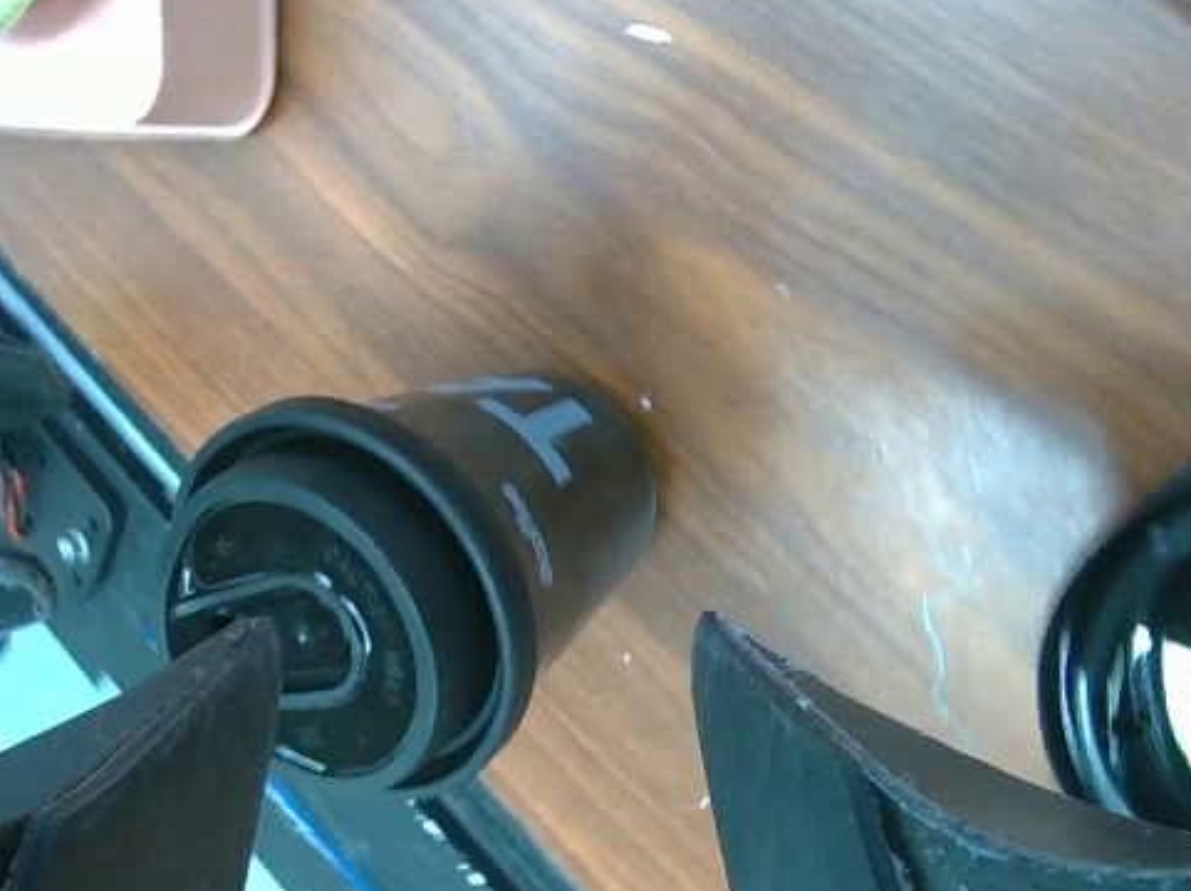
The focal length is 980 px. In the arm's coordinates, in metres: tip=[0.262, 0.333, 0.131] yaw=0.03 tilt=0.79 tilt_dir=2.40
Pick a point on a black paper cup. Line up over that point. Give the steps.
Black paper cup: pixel (427, 540)
Going straight down, the gripper lands at: (771, 443)
Error right in the image ~ -0.028 m
Error up in the image ~ 0.000 m
Image right, in the arm's axes = (cos(yaw), sin(yaw)) = (cos(0.03), sin(0.03)) = (1.000, 0.030)
Image up, in the arm's axes = (-sin(yaw), cos(yaw)) = (-0.030, 1.000)
Move = error right * image right + error up * image up = -0.028 * (1.000, 0.030) + 0.000 * (-0.030, 1.000) = (-0.028, -0.001) m
Target = tip + move = (0.262, 0.333) + (-0.028, -0.001) = (0.234, 0.332) m
Length of the move = sqrt((-0.028)**2 + (-0.001)**2) = 0.028 m
Already lined up (within 0.02 m)? 0.028 >= 0.02, so no
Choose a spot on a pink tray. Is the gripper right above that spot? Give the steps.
Pink tray: pixel (144, 35)
Going straight down, the gripper lands at: (771, 443)
Error right in the image ~ -0.171 m
Error up in the image ~ 0.098 m
Image right, in the arm's axes = (cos(yaw), sin(yaw)) = (cos(0.03), sin(0.03)) = (1.000, 0.030)
Image up, in the arm's axes = (-sin(yaw), cos(yaw)) = (-0.030, 1.000)
Move = error right * image right + error up * image up = -0.171 * (1.000, 0.030) + 0.098 * (-0.030, 1.000) = (-0.174, 0.093) m
Target = tip + move = (0.262, 0.333) + (-0.174, 0.093) = (0.088, 0.426) m
Length of the move = sqrt((-0.174)**2 + 0.093**2) = 0.197 m
Lined up (within 0.02 m)? 0.197 >= 0.02, so no
